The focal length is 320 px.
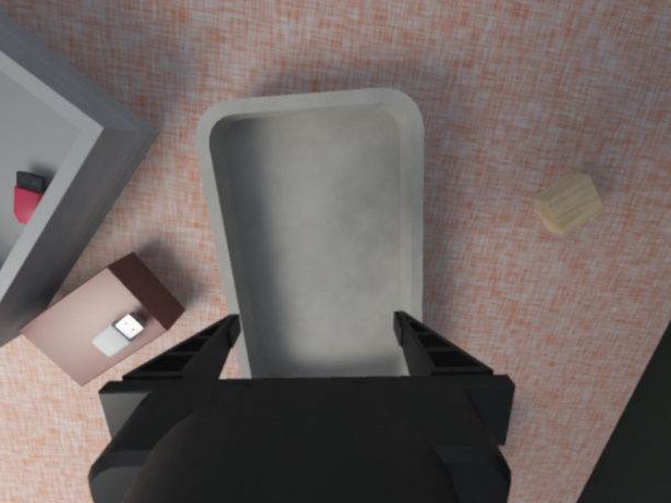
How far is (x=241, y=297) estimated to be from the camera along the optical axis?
0.203 metres

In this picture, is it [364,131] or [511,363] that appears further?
[511,363]

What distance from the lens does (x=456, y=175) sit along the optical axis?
20.7cm

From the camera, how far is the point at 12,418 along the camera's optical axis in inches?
9.86

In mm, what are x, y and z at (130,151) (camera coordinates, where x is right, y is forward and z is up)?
(-113, 177, 55)

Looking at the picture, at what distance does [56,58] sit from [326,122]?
14.8cm

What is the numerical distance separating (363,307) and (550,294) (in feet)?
0.449

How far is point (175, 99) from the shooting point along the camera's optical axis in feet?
0.612

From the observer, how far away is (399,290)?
22.6cm

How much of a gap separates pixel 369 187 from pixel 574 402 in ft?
0.814

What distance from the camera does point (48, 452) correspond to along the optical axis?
0.262 m

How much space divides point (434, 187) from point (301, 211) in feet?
0.286

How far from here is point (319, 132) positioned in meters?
0.192

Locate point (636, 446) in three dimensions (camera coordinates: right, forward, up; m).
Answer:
(0.393, 0.425, -0.255)

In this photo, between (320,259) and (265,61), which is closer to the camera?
(265,61)

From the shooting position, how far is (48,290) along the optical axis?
0.206 m

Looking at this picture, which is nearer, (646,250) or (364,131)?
(364,131)
